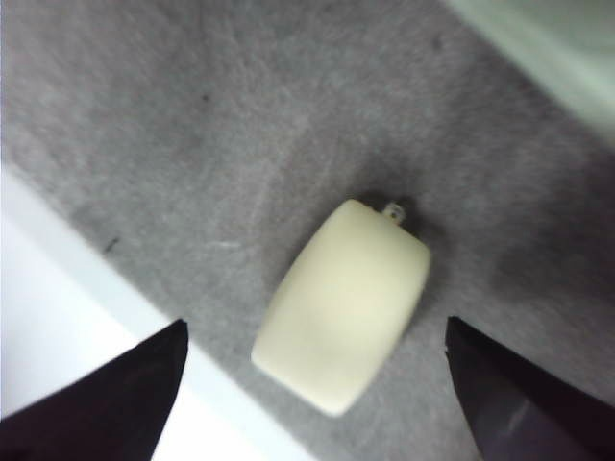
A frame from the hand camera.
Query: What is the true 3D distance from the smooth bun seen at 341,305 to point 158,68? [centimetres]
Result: 10.9 centimetres.
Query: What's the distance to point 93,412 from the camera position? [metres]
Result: 0.079 metres.
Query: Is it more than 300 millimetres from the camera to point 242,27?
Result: No.
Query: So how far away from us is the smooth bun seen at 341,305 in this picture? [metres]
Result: 0.118 metres.
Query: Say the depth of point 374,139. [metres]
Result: 0.144 metres.
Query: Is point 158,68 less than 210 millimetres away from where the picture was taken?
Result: Yes.
